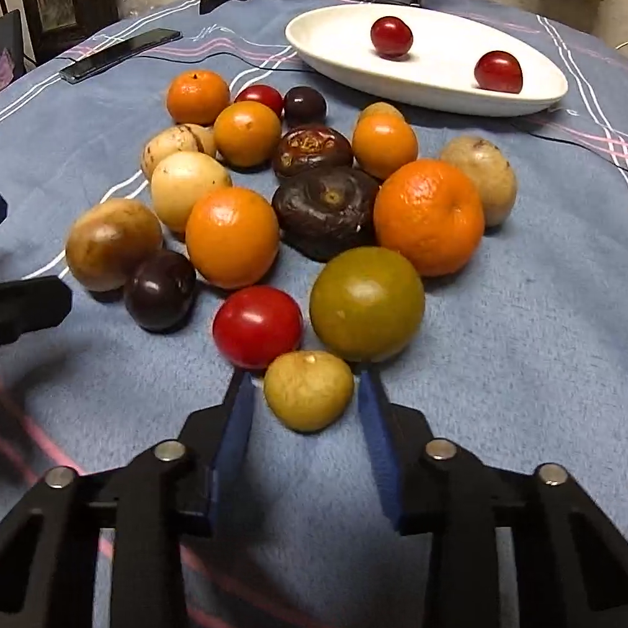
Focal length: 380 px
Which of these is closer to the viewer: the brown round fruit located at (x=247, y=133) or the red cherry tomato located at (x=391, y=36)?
The brown round fruit, it seems.
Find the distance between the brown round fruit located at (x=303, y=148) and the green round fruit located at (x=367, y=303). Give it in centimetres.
That's roughly 10.7 centimetres.
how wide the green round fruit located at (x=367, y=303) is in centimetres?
My estimate is 3.6 centimetres.
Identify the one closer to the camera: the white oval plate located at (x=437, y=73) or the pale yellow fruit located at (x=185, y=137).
The pale yellow fruit is the nearer one.
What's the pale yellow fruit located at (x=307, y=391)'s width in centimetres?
Approximately 2.7 centimetres.
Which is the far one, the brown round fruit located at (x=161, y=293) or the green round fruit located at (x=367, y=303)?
The brown round fruit is farther.
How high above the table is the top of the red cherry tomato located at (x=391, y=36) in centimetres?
It reaches 4.1 centimetres.
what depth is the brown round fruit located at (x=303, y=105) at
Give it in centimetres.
The camera is 22.0 centimetres from the brown round fruit located at (x=303, y=105).
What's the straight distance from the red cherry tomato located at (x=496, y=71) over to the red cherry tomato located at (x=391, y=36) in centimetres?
Looks like 9.8 centimetres.
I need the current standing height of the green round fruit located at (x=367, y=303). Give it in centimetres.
I'd say 3.2 centimetres.
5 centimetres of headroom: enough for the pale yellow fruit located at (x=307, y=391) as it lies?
yes
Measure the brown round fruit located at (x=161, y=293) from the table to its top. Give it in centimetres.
It's 1.9 centimetres tall.
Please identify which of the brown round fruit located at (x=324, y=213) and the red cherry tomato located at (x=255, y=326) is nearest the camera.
the red cherry tomato
